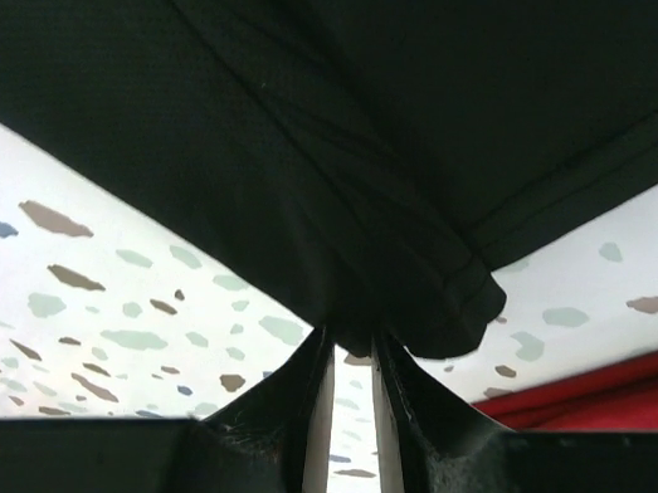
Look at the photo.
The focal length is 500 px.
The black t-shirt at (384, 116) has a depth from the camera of 4in.
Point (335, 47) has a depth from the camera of 4in.
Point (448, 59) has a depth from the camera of 4in.
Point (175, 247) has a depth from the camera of 6in.
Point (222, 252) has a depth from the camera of 6in.
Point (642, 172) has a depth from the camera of 4in.
